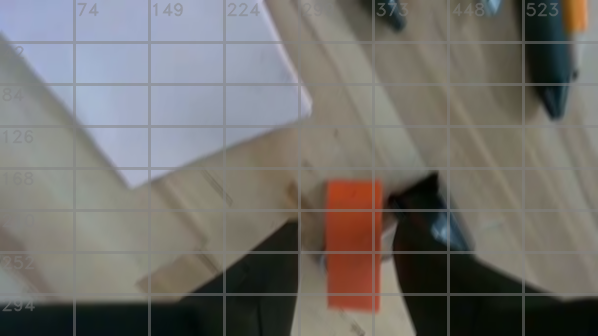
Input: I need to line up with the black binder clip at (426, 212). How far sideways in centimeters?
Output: I'd say 2.6 cm to the right.
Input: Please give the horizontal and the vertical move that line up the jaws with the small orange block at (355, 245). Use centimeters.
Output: Adjust 0.1 cm to the right and 0.6 cm down.
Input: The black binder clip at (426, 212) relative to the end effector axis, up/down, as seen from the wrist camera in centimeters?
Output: 0.6 cm up in the tool frame.
